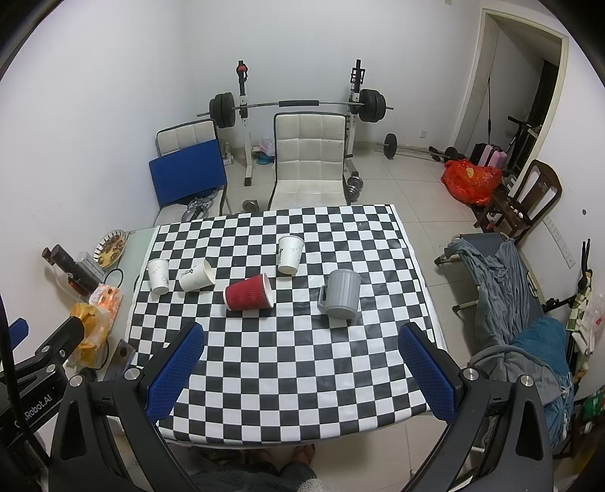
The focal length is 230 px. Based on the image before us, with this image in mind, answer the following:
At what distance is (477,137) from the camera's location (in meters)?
2.17

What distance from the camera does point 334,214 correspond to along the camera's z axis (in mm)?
785

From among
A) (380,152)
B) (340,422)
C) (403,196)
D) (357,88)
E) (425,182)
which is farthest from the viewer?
(380,152)

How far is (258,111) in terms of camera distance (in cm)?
194.5

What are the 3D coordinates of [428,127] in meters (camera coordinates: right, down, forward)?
(1.540, -1.567, 2.206)

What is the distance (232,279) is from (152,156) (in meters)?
1.08

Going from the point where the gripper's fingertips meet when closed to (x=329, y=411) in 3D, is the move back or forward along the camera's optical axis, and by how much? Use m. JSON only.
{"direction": "forward", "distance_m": 0.310}

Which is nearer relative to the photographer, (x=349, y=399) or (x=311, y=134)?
(x=349, y=399)

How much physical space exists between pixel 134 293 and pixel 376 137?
267.5 cm

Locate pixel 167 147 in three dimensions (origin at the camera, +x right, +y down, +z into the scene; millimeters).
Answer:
(-830, -682, 1157)

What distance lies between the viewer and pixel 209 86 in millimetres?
1614

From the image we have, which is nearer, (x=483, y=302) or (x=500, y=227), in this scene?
(x=483, y=302)

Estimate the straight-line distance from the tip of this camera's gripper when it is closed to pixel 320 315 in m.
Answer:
0.46

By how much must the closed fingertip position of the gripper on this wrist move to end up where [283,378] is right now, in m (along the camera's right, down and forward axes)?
(-0.043, 0.241, 0.356)

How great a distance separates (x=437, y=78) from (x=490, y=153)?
40.77 inches

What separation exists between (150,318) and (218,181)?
98.5cm

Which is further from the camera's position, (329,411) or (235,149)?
(235,149)

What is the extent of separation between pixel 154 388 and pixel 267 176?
2.21 m

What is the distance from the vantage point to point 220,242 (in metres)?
0.71

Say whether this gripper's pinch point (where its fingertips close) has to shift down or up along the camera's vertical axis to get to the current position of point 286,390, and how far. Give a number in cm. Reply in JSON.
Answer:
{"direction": "down", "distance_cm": 26.6}

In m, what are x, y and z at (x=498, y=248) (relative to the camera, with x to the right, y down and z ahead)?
(1.492, -0.067, 1.301)

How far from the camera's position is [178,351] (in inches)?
3.34

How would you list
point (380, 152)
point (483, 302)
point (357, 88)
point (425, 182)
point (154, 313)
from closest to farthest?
point (154, 313)
point (483, 302)
point (357, 88)
point (425, 182)
point (380, 152)

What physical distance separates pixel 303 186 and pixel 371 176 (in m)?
1.12

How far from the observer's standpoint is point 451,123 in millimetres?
2128

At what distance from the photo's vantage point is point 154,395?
0.06 m

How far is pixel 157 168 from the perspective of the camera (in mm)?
1115
